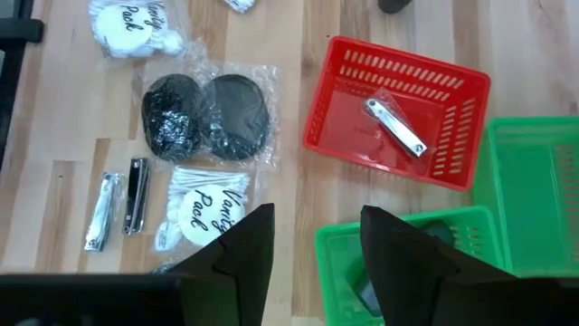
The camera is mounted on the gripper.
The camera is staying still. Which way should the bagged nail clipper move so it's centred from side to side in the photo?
Left.
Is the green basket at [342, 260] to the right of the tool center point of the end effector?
Yes.
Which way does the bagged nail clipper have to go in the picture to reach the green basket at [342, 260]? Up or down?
Down.
